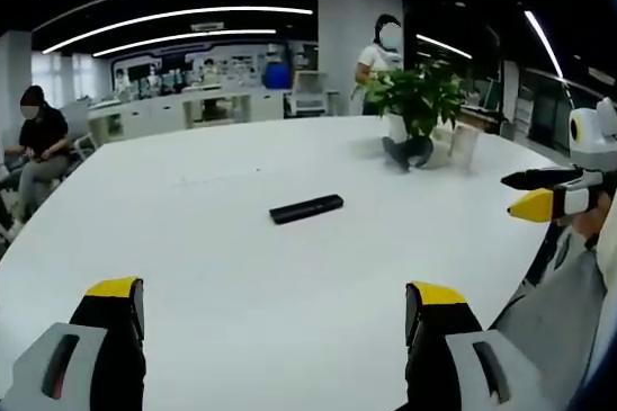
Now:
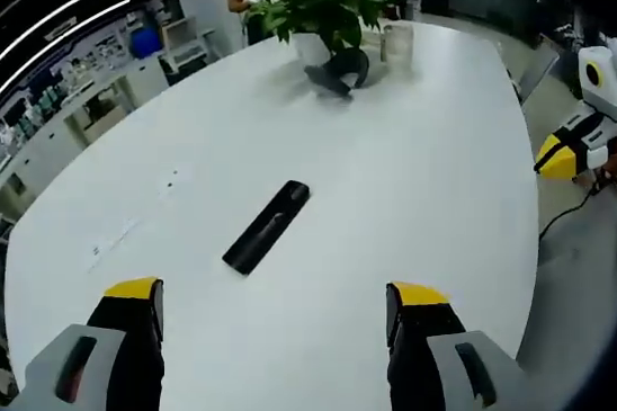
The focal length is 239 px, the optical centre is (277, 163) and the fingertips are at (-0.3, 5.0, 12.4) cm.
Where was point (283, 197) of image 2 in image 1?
[325, 199]
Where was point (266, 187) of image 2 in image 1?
[318, 193]
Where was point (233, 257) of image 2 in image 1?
[276, 212]
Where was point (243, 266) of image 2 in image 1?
[281, 220]
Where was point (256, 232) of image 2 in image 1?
[297, 208]
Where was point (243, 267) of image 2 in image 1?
[280, 220]
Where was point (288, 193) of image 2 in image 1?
[330, 199]
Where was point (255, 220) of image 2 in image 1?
[300, 202]
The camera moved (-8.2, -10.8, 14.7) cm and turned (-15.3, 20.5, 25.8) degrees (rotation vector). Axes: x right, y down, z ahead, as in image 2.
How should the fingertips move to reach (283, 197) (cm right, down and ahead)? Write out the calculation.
Same point in image 1: (325, 199)
Lens distortion: small
Without the rotation = (325, 199) rotated by (15.3, -20.5, -25.8) degrees = (237, 131)
Shift in y = 131 - 197 = -66 px
Pixels from centre = 131 - 163 = -32 px
Depth = (focal length * move down - pixels from centre * move ahead) / shift = (239 * (-10.8) - (-32) * 14.7) / (-66) = (-2581.2 - (-470.4)) / (-66) = -2110.8 / (-66) = 32.0 cm
Right of the camera = (x - centre x) * depth / focal length = (283 - 277) * 32.0 / 239 = 0.8 cm
Down from the camera = (y - centre y) * depth / focal length = (197 - 163) * 32.0 / 239 = 4.6 cm
Offset = (right, down, depth) - fingertips = (0.8, 4.6, 32.0) - (-0.3, 5.0, 12.4) = (1.1, -0.4, 19.6) cm
Would closing now pinch that exact spot? no
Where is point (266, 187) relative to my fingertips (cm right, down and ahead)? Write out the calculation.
Same point in image 1: (318, 193)
Lens distortion: small
Without the rotation = (318, 193) rotated by (15.3, -20.5, -25.8) degrees = (229, 129)
Shift in y = 129 - 187 = -58 px
Pixels from centre = 129 - 163 = -34 px
Depth = (focal length * move down - pixels from centre * move ahead) / shift = (239 * (-10.8) - (-34) * 14.7) / (-58) = (-2581.2 - (-499.8)) / (-58) = -2081.4 / (-58) = 35.9 cm
Right of the camera = (x - centre x) * depth / focal length = (266 - 277) * 35.9 / 239 = -1.7 cm
Down from the camera = (y - centre y) * depth / focal length = (187 - 163) * 35.9 / 239 = 3.6 cm
Offset = (right, down, depth) - fingertips = (-1.7, 3.6, 35.9) - (-0.3, 5.0, 12.4) = (-1.4, -1.4, 23.5) cm
Would closing now pinch that exact spot? no
